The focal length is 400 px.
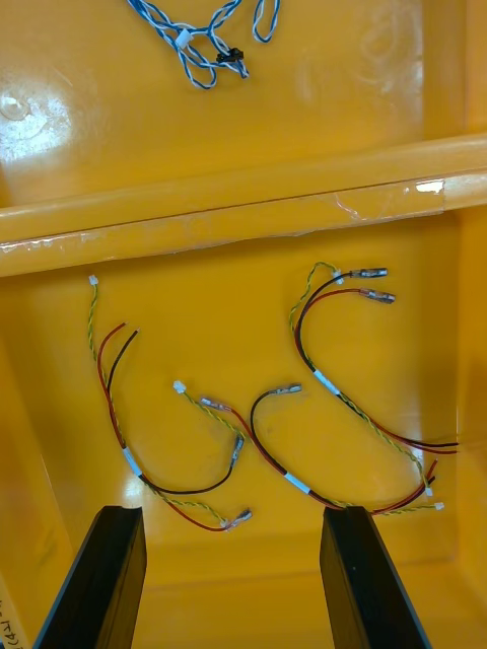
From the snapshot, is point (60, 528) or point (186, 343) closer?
point (186, 343)

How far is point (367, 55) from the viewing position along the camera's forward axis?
0.217 meters

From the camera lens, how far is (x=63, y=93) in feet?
0.736

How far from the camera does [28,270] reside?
189mm

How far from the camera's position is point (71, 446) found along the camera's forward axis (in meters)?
0.288

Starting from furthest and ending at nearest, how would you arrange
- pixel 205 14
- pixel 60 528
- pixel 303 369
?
pixel 60 528 > pixel 303 369 > pixel 205 14

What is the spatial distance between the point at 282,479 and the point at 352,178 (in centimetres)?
21.3

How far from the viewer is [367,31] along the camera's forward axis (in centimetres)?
21.4

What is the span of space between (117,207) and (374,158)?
11.6 centimetres

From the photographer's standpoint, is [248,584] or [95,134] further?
[248,584]

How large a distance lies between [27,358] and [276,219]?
0.643ft

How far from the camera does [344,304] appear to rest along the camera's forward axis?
0.256 meters

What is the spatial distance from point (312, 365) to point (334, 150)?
0.133 m

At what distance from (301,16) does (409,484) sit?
0.308m

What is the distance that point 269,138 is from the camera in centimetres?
22.9

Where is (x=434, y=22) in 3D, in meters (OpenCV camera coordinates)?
(0.107, -0.162, 0.213)

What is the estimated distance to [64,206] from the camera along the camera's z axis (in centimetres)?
18.2

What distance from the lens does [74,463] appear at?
292mm

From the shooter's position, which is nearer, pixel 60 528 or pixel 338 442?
pixel 338 442

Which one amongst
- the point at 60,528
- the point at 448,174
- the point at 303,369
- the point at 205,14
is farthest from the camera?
the point at 60,528

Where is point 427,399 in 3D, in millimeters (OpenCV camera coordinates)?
(133, 51, 274)

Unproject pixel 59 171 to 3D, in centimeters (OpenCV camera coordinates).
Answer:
(-10.4, -9.1, 23.6)

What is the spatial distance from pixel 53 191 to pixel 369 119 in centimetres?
19.0
